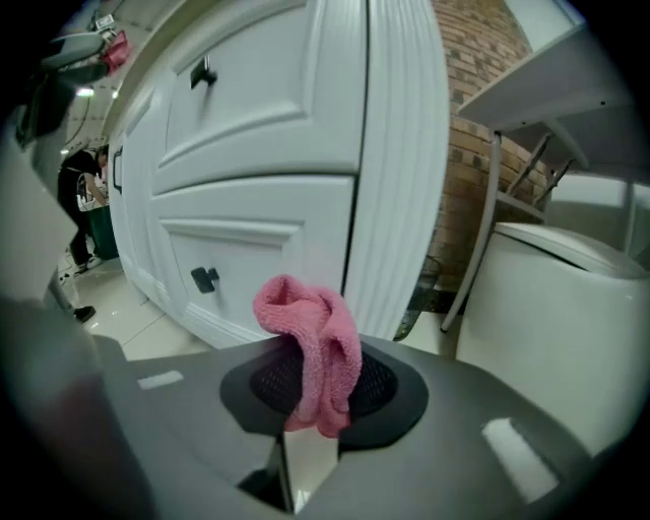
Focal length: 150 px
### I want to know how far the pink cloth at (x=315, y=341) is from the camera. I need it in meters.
0.077

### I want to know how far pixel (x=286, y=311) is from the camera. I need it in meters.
0.087

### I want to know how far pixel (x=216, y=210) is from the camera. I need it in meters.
0.115

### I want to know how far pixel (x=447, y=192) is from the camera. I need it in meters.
0.445

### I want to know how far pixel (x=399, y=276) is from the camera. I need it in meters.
0.100

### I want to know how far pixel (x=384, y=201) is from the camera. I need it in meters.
0.085

